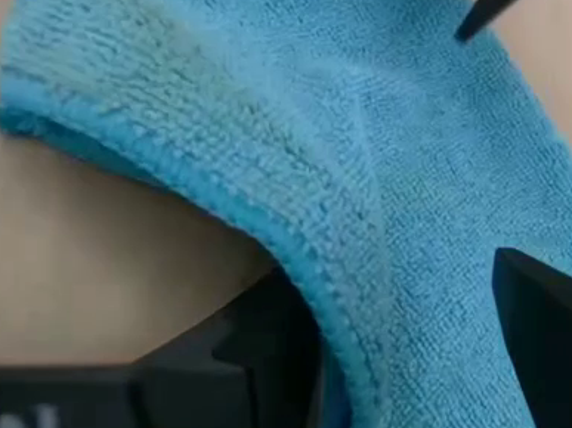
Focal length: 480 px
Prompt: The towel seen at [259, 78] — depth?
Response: 10.4 cm.

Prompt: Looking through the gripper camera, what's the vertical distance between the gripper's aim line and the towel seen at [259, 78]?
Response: Up 4.3 cm.

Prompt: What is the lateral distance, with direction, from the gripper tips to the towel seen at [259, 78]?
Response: Left 3.1 cm.

